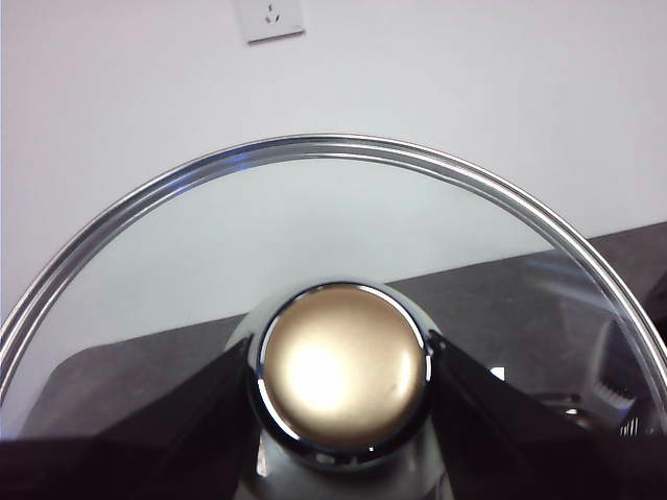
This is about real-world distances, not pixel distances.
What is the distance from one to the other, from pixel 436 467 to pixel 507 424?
1.91 inches

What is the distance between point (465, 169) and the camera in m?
0.19

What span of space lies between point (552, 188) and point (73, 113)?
2.620ft

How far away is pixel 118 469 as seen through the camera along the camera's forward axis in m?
0.06

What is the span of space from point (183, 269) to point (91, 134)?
9.69 inches

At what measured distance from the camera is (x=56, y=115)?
0.70 m

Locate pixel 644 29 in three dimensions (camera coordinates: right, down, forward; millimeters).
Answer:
(488, -346, 735)

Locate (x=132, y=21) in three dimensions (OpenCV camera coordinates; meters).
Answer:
(-0.276, -0.314, 0.658)

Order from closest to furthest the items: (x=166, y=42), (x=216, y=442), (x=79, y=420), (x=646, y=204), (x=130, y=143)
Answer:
(x=216, y=442) → (x=166, y=42) → (x=130, y=143) → (x=79, y=420) → (x=646, y=204)

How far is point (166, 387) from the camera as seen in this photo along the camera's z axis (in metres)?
0.85

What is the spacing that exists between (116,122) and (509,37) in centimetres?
60.8

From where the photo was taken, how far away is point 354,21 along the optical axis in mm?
690

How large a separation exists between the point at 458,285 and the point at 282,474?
2.329ft

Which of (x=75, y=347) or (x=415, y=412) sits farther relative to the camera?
(x=75, y=347)

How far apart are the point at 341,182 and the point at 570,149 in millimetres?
418

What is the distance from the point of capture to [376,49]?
711 mm

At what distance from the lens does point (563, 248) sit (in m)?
0.18

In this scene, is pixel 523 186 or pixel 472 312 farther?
pixel 523 186

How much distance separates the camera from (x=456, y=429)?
0.10m

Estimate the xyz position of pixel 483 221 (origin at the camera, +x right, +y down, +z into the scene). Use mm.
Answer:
(238, -45, 748)

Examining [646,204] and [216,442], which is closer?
[216,442]

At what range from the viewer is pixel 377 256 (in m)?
0.80

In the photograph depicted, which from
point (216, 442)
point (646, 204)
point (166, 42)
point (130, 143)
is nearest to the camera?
point (216, 442)
